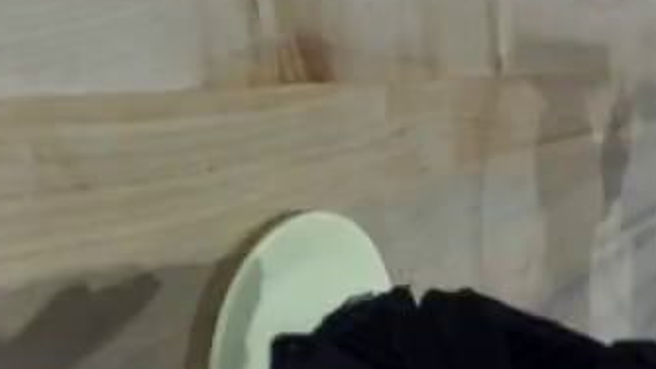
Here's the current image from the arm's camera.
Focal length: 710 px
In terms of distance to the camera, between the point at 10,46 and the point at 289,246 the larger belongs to the point at 289,246.
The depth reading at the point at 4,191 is 182 millimeters.
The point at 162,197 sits 226 millimeters from the camera.
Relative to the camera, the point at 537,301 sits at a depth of 486 millimeters.
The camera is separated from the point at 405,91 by 346 millimeters.
